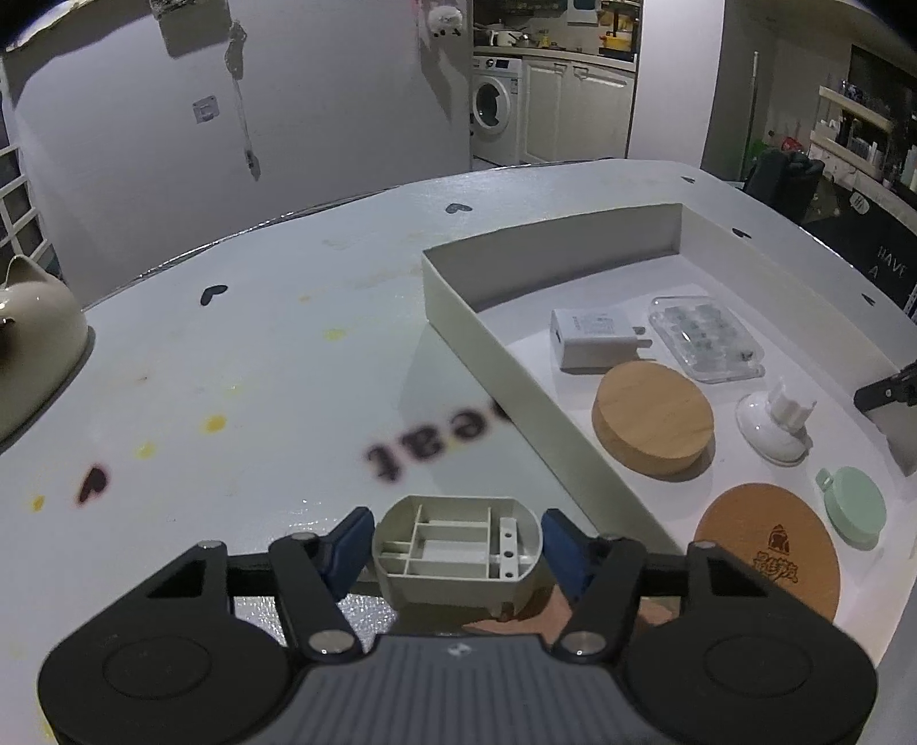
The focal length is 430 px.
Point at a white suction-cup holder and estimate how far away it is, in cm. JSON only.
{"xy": [773, 421], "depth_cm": 19.7}
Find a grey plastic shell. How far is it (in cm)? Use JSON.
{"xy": [458, 547], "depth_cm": 14.3}
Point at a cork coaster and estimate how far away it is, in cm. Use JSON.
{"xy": [765, 553], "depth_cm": 15.6}
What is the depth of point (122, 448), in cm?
21.2
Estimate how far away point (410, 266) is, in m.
0.33
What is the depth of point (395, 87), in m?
0.80
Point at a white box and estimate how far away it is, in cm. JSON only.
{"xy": [488, 356], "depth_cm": 21.1}
